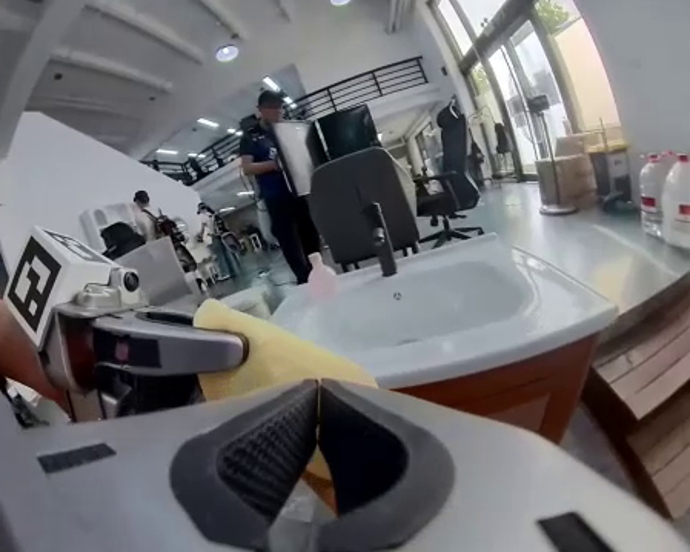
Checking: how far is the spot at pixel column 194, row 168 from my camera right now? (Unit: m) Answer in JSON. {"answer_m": 5.828}
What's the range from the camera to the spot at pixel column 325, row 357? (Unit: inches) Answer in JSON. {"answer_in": 6.8}
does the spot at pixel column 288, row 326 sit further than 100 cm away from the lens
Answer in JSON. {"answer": false}
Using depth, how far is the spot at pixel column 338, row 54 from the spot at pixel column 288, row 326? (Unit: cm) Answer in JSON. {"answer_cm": 731.5}
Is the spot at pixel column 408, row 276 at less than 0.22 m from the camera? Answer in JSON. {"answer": false}
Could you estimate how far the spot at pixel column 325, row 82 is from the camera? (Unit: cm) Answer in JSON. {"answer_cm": 503.7}
